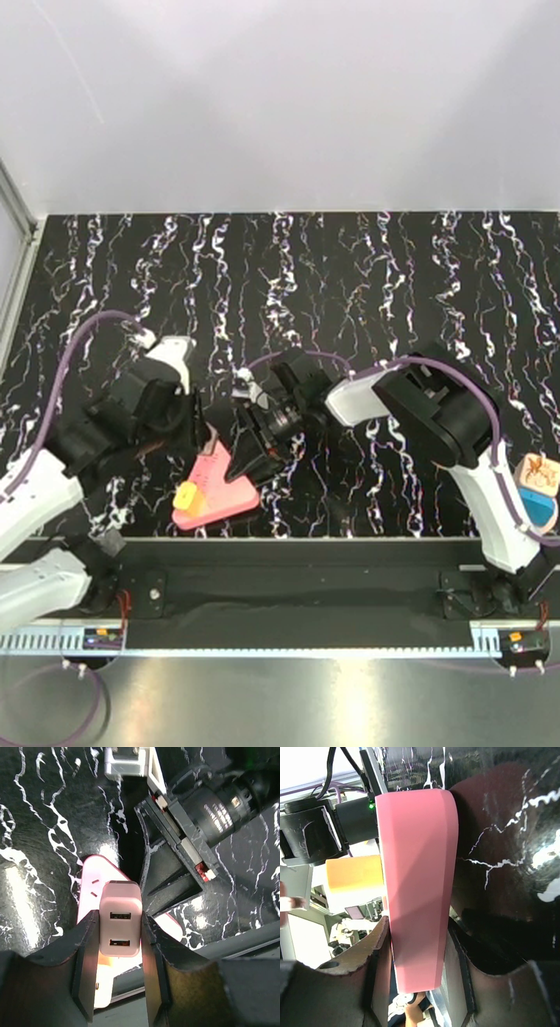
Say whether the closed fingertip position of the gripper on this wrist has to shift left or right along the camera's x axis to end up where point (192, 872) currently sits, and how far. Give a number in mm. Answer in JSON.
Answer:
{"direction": "right", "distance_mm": 59}

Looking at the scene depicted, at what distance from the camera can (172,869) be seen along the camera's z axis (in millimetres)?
223

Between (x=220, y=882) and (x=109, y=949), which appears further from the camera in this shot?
(x=220, y=882)

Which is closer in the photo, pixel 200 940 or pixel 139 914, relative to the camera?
pixel 139 914

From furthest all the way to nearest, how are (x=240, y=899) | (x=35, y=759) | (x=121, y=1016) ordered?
(x=240, y=899) > (x=121, y=1016) > (x=35, y=759)

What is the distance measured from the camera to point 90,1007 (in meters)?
0.10

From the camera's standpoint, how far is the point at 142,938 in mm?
130

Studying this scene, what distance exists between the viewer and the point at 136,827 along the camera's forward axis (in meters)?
0.27

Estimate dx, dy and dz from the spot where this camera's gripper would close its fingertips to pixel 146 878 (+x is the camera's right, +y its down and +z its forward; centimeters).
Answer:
(1.8, -2.9, 7.4)

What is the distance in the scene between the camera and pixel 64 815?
0.801 ft

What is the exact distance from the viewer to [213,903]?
1.053 feet

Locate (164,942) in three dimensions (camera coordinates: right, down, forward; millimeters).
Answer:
(10, 23, 94)

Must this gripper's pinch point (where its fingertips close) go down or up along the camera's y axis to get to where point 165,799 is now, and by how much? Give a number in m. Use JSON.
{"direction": "up", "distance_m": 0.093}

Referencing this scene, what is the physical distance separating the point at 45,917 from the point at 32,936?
0.086ft

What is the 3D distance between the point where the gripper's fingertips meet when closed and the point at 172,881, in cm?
8.7

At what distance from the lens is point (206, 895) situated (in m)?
0.32

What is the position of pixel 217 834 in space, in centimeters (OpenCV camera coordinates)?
(7.1, -4.9, 21.4)

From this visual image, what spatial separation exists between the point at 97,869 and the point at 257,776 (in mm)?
165

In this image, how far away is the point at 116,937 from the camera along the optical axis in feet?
0.46

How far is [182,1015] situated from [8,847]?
242 millimetres

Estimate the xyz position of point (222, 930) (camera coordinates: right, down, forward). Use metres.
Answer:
(0.119, 0.063, 0.333)

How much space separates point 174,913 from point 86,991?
0.748 feet

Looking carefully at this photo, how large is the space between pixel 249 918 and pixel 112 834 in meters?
0.23

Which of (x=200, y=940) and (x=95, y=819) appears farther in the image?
(x=200, y=940)

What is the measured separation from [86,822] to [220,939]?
9.60 inches

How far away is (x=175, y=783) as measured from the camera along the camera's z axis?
279 mm

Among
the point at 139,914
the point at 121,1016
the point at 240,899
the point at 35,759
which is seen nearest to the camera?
the point at 139,914
